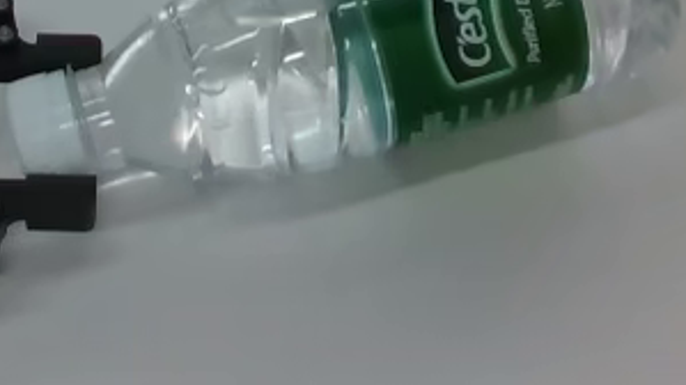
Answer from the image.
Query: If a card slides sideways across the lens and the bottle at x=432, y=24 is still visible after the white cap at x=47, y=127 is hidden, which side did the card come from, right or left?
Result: left
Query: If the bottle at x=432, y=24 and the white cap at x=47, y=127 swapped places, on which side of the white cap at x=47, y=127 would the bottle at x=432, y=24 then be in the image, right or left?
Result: left
